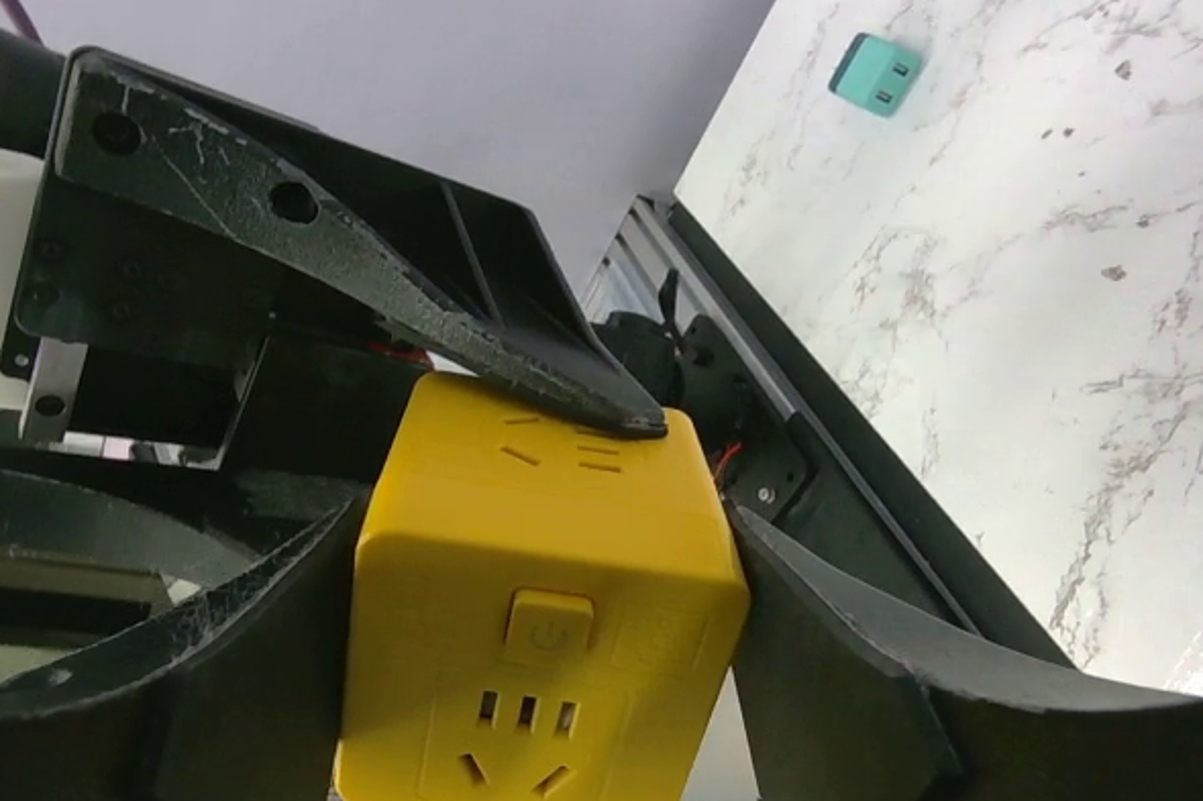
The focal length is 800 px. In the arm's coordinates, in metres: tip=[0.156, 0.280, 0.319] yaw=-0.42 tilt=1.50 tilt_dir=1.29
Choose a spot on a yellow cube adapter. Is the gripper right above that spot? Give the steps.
Yellow cube adapter: pixel (551, 598)
Spot straight below the gripper: right of the image
Offset right in the image ~ 0.021 m (as if seen from straight overhead; perspective puts the point's pixel left of the landing spot)
Offset up in the image ~ -0.022 m
Image right, in the arm's axes = (cos(yaw), sin(yaw)) = (cos(-0.42), sin(-0.42)) = (0.913, -0.408)
Image up, in the arm's axes = (-sin(yaw), cos(yaw)) = (0.408, 0.913)
Move = offset right * image right + offset up * image up = 0.021 * (0.913, -0.408) + (-0.022) * (0.408, 0.913) = (0.010, -0.029) m
Goal = tip + move = (0.156, 0.280) + (0.010, -0.029) = (0.166, 0.251) m
Distance to move = sqrt(0.010**2 + (-0.029)**2) = 0.031 m
Lined up (within 0.02 m)? 0.031 >= 0.02, so no
